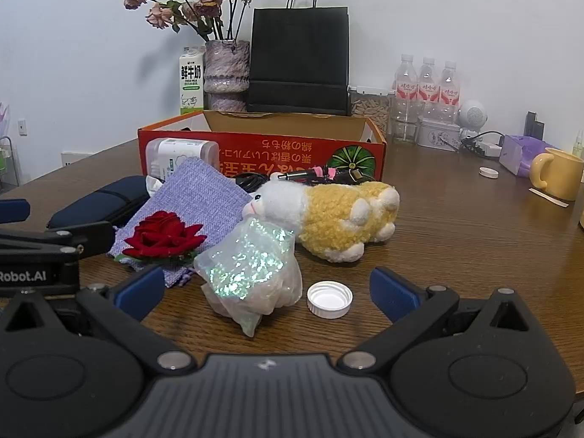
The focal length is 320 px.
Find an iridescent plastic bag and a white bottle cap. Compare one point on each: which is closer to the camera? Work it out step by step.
Iridescent plastic bag: at (252, 275), depth ~ 16.2 cm
White bottle cap: at (329, 298), depth ~ 20.1 cm
Compare the depths: 16.2 < 20.1
Closer to the camera: iridescent plastic bag
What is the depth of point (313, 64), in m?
0.736
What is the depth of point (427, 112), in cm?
72.3
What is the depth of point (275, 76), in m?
0.776
